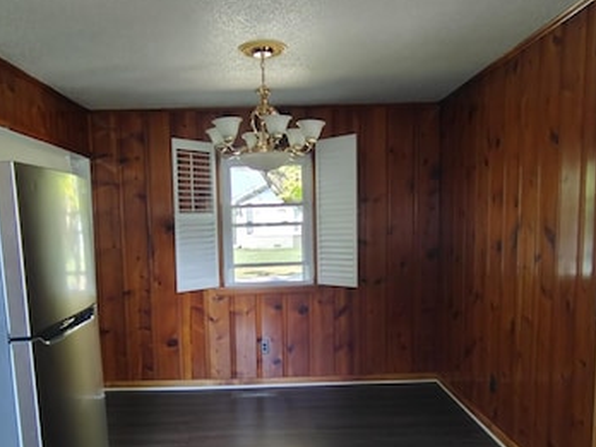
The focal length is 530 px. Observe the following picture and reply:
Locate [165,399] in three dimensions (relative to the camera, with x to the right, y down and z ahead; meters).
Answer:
(-1.13, 1.51, 4.30)

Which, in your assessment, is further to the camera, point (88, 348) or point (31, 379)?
point (88, 348)

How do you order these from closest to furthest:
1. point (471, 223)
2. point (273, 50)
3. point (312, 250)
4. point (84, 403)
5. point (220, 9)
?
point (84, 403) → point (220, 9) → point (273, 50) → point (471, 223) → point (312, 250)

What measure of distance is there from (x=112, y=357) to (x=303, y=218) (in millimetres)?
2148

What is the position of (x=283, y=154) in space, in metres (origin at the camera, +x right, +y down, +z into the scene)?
(-0.09, -0.40, 3.26)

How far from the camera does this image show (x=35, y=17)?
2553mm

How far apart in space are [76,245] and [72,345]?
387 millimetres

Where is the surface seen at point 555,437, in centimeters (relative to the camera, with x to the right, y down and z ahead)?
(137, 114, 271)

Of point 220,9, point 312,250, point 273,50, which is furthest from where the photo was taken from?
point 312,250

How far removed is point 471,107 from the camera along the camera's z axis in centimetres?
405

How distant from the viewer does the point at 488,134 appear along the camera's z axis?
374cm

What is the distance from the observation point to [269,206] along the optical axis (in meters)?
4.80

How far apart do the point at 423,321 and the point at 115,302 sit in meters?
2.78

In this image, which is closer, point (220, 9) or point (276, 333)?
point (220, 9)

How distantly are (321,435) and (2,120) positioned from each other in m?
2.81

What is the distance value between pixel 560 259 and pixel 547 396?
0.76 meters

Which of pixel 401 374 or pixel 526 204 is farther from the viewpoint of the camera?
pixel 401 374

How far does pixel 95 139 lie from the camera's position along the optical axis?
4.64 m

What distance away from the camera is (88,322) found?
2121 mm

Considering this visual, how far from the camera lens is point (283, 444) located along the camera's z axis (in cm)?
333

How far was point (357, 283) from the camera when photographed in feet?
15.1

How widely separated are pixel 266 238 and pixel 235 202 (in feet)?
1.40

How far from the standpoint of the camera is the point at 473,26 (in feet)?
9.43
